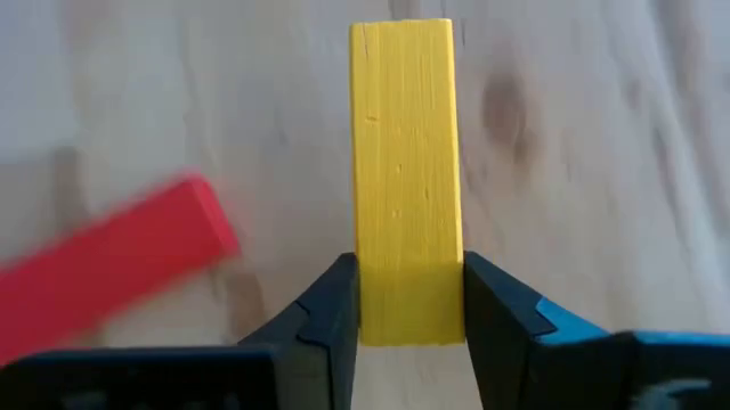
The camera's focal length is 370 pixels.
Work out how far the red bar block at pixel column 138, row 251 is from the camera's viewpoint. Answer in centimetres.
Around 11.8 cm.
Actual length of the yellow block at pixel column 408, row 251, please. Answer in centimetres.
Roughly 8.9 cm at its longest.
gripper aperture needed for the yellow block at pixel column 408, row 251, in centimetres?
Roughly 2.8 cm.
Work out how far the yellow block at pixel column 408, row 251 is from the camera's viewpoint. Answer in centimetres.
10.0 cm from the camera.
